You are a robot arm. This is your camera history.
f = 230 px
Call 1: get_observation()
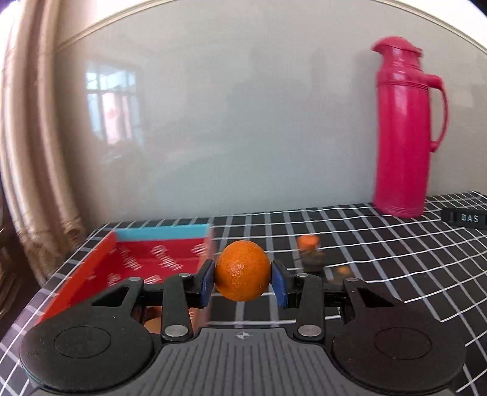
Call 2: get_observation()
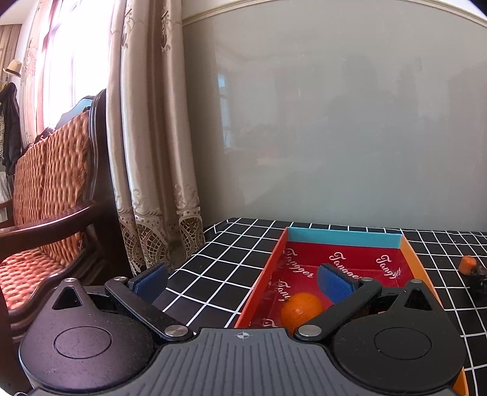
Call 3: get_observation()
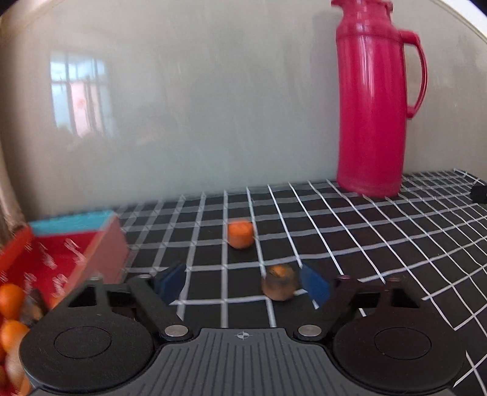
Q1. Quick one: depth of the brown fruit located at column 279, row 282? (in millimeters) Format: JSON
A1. {"value_mm": 184}

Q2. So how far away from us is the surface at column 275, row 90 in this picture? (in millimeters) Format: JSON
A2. {"value_mm": 376}

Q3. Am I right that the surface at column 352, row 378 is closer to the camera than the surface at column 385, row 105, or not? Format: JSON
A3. {"value": true}

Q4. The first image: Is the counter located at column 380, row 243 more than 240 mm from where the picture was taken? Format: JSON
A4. {"value": true}

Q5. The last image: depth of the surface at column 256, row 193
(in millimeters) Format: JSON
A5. {"value_mm": 400}

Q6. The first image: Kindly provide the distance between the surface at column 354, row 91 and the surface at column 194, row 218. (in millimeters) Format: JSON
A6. {"value_mm": 468}

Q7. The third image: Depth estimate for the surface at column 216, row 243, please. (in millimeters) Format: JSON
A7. {"value_mm": 276}

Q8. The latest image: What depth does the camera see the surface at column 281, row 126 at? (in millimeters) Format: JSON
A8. {"value_mm": 406}

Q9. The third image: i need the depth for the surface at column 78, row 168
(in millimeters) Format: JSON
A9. {"value_mm": 402}

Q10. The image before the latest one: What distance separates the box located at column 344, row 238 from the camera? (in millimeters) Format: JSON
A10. {"value_mm": 285}

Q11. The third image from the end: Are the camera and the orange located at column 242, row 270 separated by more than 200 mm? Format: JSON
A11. {"value": false}

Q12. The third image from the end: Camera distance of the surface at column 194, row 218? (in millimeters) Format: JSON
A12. {"value_mm": 503}

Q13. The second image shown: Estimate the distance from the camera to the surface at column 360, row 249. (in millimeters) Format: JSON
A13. {"value_mm": 278}

